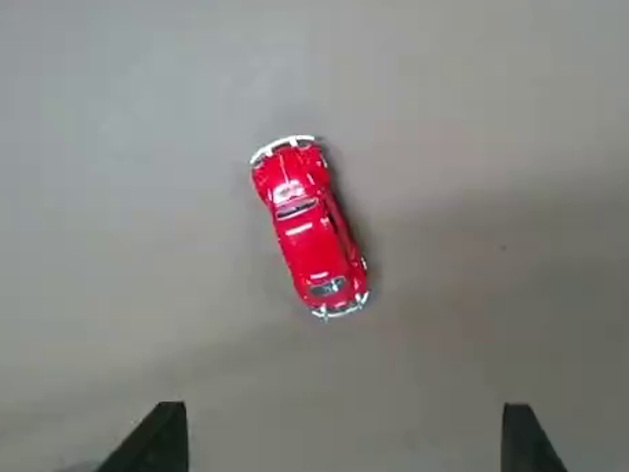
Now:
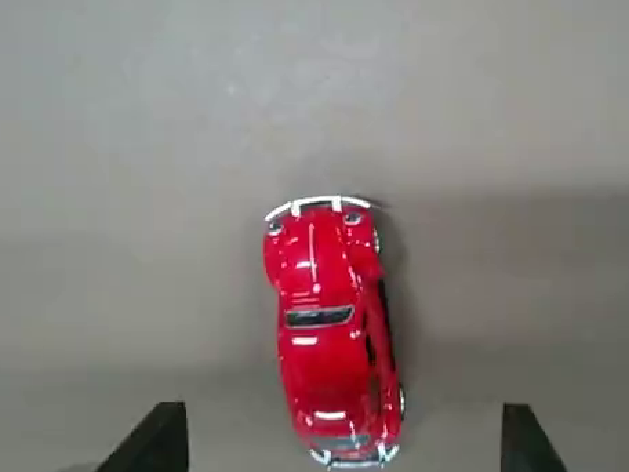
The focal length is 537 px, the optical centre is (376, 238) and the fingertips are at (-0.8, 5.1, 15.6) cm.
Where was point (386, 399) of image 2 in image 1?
[352, 258]
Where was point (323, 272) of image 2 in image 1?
[293, 182]
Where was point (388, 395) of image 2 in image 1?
[352, 256]
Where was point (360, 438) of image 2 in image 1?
[341, 284]
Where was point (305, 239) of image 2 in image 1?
[278, 166]
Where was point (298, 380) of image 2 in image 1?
[293, 253]
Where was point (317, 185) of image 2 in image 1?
[278, 131]
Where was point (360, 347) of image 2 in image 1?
[327, 222]
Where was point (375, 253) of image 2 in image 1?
[324, 168]
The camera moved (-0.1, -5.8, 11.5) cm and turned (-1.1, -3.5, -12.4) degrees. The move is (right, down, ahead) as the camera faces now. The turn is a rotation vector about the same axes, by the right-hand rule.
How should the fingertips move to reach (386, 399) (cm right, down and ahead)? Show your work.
Match in image 1: (352, 258)
Lens distortion: small
Corrected for the turn = (352, 258) rotated by (1.1, 3.5, 12.4) degrees = (382, 246)
Shift in y = 246 - 399 = -153 px
Pixels from centre = 246 - 238 = 8 px
Depth = (focal length * move down - pixels from centre * move ahead) / shift = (537 * (-5.8) - 8 * 11.5) / (-153) = (-3114.6 - 92) / (-153) = -3206.6 / (-153) = 21.0 cm
Right of the camera = (x - centre x) * depth / focal length = (386 - 376) * 21.0 / 537 = 0.4 cm
Down from the camera = (y - centre y) * depth / focal length = (399 - 238) * 21.0 / 537 = 6.3 cm
Offset = (right, down, depth) - fingertips = (0.4, 6.3, 21.0) - (-0.8, 5.1, 15.6) = (1.2, 1.2, 5.4) cm
Would closing now pinch that exact spot? no
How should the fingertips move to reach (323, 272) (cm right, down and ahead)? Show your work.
Match in image 1: (293, 182)
Lens distortion: small
Corrected for the turn = (293, 182) rotated by (1.1, 3.5, 12.4) degrees = (341, 159)
Shift in y = 159 - 272 = -113 px
Pixels from centre = 159 - 238 = -79 px
Depth = (focal length * move down - pixels from centre * move ahead) / shift = (537 * (-5.8) - (-79) * 11.5) / (-113) = (-3114.6 - (-908.5)) / (-113) = -2206.1 / (-113) = 19.5 cm
Right of the camera = (x - centre x) * depth / focal length = (323 - 376) * 19.5 / 537 = -1.9 cm
Down from the camera = (y - centre y) * depth / focal length = (272 - 238) * 19.5 / 537 = 1.2 cm
Offset = (right, down, depth) - fingertips = (-1.9, 1.2, 19.5) - (-0.8, 5.1, 15.6) = (-1.1, -3.9, 3.9) cm
Would closing now pinch that exact spot? no
